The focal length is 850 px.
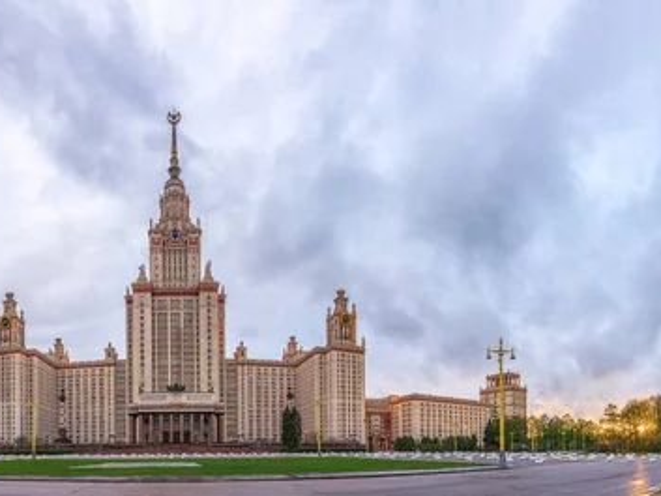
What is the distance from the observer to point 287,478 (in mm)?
40488

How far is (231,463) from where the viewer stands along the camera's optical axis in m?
61.2

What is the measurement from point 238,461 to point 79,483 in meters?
31.5

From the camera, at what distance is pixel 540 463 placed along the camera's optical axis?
6656 centimetres

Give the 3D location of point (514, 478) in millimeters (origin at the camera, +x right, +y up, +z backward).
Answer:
(8991, -11369, -42535)

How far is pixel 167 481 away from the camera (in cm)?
3782

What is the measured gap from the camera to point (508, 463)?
64010 mm

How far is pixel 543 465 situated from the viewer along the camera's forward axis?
6236 cm

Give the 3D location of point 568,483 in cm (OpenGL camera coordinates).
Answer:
(1040, -1039, -3813)

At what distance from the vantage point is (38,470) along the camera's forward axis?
4881cm

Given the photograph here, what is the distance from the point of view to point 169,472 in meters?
45.0

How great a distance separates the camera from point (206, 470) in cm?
4788

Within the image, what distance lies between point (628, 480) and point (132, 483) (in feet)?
75.5

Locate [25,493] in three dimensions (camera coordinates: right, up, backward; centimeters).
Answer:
(-1146, -922, -3097)
